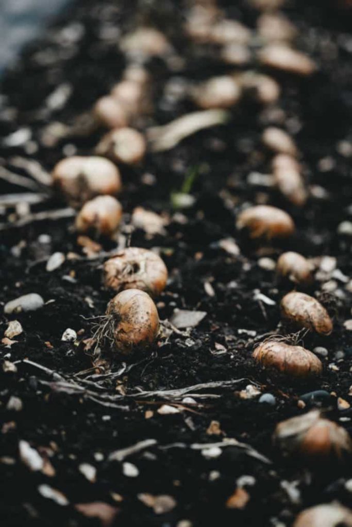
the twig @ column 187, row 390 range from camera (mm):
534
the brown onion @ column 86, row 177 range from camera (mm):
687
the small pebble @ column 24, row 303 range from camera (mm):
582
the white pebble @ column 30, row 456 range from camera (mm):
482
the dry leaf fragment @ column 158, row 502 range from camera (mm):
479
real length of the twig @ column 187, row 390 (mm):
85
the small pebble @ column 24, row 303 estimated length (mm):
31
